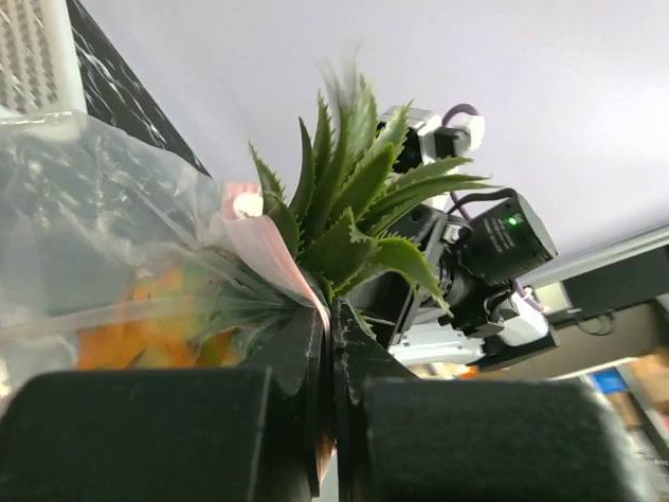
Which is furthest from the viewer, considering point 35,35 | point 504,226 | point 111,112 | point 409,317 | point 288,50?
point 288,50

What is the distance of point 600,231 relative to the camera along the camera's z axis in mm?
751

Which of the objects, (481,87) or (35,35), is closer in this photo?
(35,35)

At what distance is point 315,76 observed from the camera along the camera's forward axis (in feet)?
2.09

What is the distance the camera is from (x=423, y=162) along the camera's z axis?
273mm

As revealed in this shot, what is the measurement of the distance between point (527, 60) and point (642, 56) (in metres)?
0.16

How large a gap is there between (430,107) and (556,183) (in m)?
0.26

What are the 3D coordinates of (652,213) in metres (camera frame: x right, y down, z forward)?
(0.564, -0.066, 0.723)

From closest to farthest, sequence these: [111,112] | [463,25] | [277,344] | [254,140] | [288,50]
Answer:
1. [277,344]
2. [111,112]
3. [463,25]
4. [288,50]
5. [254,140]

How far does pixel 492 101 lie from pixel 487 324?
0.41 meters

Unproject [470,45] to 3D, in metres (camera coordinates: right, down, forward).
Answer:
(0.195, -0.295, 0.590)

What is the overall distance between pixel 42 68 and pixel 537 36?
0.59 meters

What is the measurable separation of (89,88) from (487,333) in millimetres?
529

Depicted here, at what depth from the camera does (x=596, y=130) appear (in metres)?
0.64

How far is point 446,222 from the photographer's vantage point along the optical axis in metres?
0.27

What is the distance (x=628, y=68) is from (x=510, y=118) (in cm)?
16.7

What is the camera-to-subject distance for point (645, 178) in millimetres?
683

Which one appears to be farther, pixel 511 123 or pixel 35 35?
pixel 511 123

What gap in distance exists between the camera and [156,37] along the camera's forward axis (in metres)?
0.61

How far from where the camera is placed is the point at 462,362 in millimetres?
589

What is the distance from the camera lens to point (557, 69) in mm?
597

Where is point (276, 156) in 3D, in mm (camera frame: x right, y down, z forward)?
(-99, -162, 708)

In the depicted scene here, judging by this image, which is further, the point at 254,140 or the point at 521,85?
the point at 254,140
